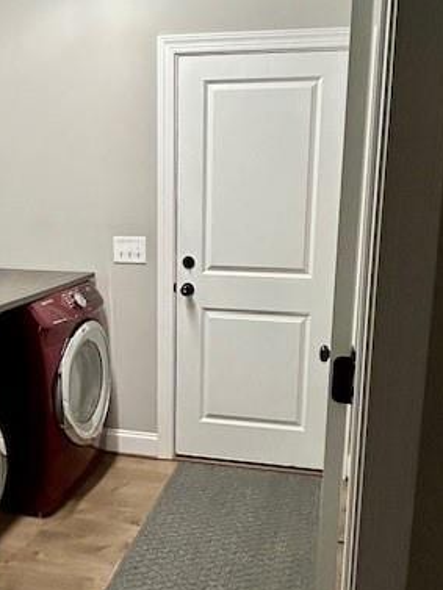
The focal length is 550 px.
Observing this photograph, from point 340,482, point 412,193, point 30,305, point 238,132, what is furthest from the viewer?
point 238,132

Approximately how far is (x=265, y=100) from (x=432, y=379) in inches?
88.6

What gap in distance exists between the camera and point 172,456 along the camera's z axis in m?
2.97

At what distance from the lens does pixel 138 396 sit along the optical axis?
9.73 ft

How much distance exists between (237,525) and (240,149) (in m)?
1.71

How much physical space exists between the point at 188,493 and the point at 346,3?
2.34 m

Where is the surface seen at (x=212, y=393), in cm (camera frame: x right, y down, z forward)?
(-5, 52, 290)

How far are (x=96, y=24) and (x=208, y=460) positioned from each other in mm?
2284

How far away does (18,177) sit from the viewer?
288 centimetres

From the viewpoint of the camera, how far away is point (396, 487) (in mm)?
631

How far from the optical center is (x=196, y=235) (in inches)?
109

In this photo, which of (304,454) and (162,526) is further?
(304,454)

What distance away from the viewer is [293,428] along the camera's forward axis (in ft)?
9.38

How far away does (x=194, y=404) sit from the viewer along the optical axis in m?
2.92

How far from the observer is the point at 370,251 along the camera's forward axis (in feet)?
2.54

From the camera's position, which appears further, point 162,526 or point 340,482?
point 162,526

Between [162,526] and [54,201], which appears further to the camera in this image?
[54,201]

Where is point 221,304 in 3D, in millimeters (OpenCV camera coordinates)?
(-4, 50, 2814)

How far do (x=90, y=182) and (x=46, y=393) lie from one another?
1147mm

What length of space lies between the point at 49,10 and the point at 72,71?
0.30m

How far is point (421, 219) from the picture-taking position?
587 millimetres

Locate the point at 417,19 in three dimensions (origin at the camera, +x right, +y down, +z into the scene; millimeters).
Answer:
(193, -273, 573)

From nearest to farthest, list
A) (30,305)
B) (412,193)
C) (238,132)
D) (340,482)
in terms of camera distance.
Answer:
(412,193) → (340,482) → (30,305) → (238,132)
